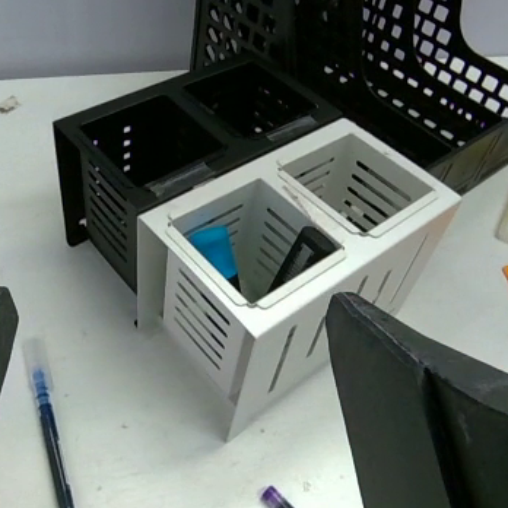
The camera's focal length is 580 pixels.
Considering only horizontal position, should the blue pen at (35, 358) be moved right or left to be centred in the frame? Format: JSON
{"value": "right"}
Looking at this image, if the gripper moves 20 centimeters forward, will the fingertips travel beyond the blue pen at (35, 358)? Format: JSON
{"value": true}
